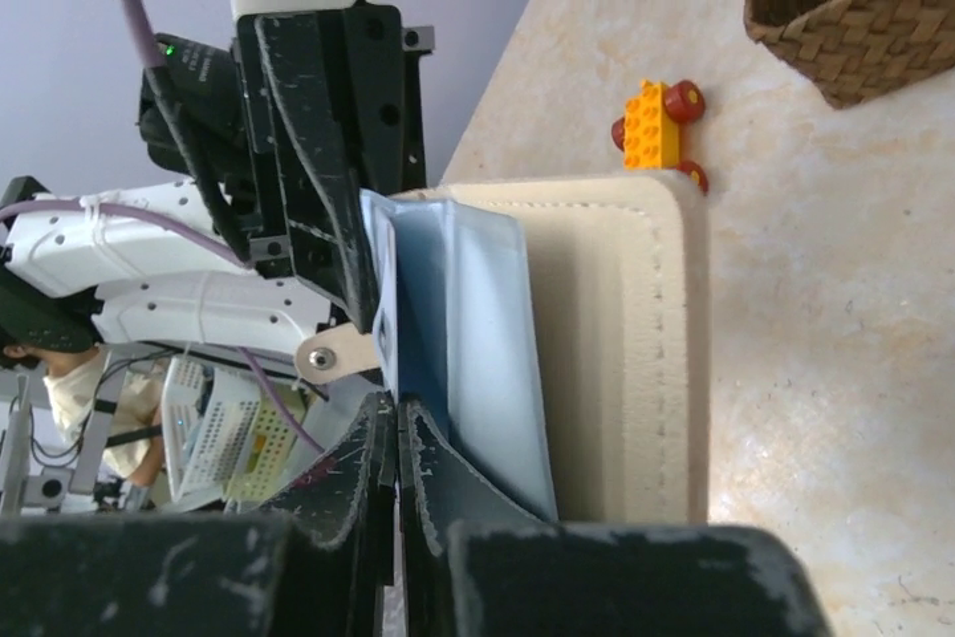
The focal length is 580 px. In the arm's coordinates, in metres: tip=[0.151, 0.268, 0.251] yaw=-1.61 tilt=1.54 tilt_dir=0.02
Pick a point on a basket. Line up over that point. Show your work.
Basket: pixel (866, 47)
Where the gripper would land: (872, 536)
Gap right in the picture ≈ 0.108 m
Gap up in the picture ≈ 0.186 m
Picture right, in the arm's axes = (cos(yaw), sin(yaw)) = (cos(-1.61), sin(-1.61)) = (-0.039, -0.999)
Picture up, in the arm's axes = (-sin(yaw), cos(yaw)) = (0.999, -0.039)
Move = gap right × picture right + gap up × picture up = 0.108 × (-0.039, -0.999) + 0.186 × (0.999, -0.039) = (0.182, -0.115) m
Target = tip + move = (0.151, 0.268) + (0.182, -0.115) = (0.333, 0.153) m
Distance to move = √(0.182² + (-0.115)²) = 0.215 m
Lined up to begin with (within 0.02 m)? 0.215 ≥ 0.02, so no
